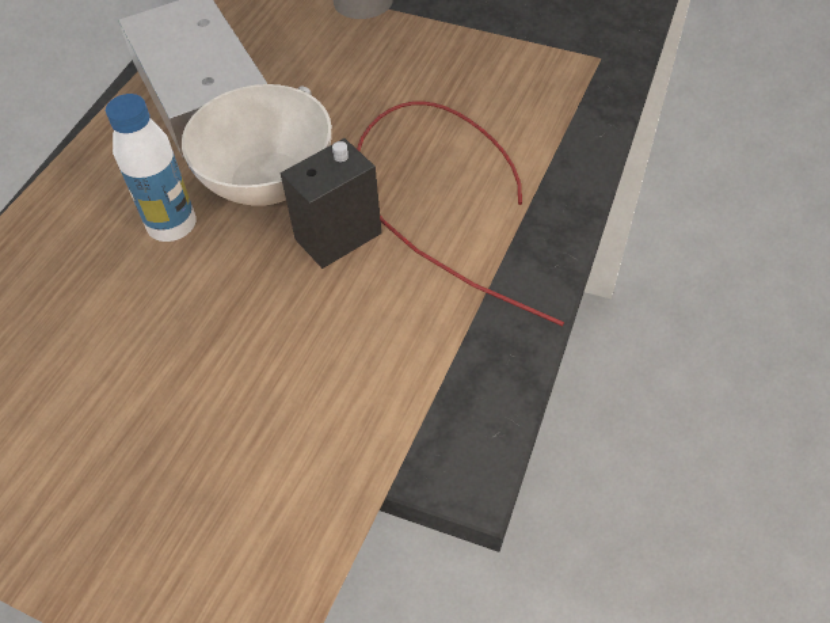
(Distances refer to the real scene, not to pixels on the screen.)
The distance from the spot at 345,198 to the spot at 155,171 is 15.2 cm.
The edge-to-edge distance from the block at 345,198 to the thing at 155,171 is 9.2 cm.
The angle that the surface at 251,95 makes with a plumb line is 11°.
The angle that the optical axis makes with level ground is 54°.
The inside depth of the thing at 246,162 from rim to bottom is 5.2 cm.
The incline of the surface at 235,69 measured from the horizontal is 0°.
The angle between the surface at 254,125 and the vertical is 36°.
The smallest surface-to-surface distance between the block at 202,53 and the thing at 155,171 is 5.6 cm.
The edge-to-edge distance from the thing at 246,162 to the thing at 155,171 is 0.8 cm.
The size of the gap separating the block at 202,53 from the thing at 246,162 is 0.5 cm.
